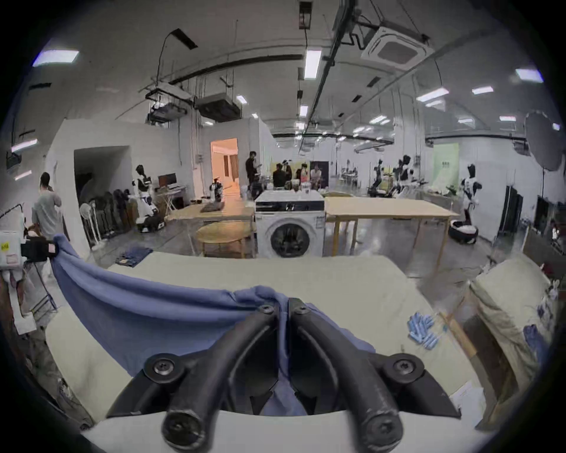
[INFO] the spot at pixel 375,111-the spot at pixel 295,240 closer to camera: The spot at pixel 295,240.
[INFO] range to the spot at pixel 242,141: 5.56 metres.
[INFO] range the spot at pixel 242,141 to the spot at pixel 370,264: 6.08 metres.
